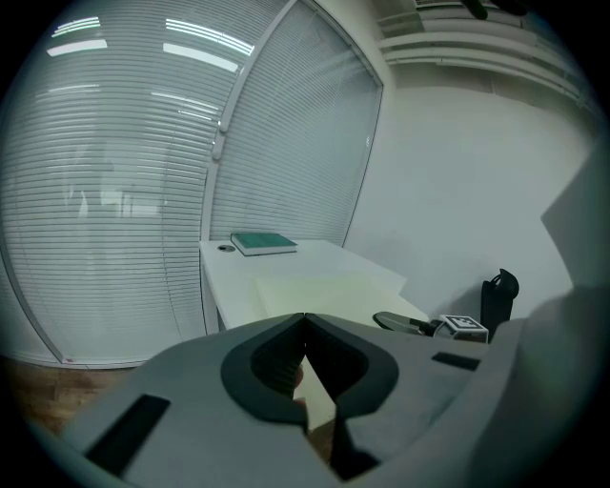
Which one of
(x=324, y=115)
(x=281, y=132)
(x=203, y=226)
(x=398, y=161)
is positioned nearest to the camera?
(x=203, y=226)

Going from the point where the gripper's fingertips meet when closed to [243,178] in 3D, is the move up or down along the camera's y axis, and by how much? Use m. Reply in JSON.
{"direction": "up", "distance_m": 0.331}

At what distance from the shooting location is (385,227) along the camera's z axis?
3.520ft

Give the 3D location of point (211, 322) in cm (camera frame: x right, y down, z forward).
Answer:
(-55.2, 46.8, 68.6)

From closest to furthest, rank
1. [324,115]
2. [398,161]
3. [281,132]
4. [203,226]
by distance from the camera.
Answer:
[203,226] → [281,132] → [324,115] → [398,161]

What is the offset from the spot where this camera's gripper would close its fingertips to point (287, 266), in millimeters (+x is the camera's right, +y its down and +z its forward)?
(-74, 32, 397)

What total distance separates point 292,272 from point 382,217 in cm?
95.5

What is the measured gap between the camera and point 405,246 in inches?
38.92

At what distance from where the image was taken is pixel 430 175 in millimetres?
828

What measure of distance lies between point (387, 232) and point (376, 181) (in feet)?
1.424

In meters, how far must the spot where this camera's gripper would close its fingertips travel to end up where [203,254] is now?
0.483

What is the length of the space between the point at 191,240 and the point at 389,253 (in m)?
1.287

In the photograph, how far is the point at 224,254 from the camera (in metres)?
0.465

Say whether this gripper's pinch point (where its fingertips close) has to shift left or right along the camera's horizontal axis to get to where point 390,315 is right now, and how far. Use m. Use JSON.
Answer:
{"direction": "right", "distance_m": 0.138}

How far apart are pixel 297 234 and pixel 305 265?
369mm

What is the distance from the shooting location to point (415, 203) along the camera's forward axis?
3.030 ft

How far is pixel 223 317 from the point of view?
0.803 feet

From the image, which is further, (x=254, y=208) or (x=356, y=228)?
(x=356, y=228)

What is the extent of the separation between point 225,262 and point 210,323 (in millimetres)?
576

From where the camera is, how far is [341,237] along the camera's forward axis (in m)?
1.237

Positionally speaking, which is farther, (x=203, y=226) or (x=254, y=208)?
(x=254, y=208)

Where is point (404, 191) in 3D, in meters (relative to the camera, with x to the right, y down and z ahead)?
(0.774, -0.405, 0.961)

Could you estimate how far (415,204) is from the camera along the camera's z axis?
3.031 ft

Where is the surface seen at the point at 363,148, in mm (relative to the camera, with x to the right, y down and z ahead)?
(471, -771, 1001)

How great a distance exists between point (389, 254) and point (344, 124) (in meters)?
1.026

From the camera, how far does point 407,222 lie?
969 mm

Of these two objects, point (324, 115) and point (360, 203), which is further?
point (360, 203)
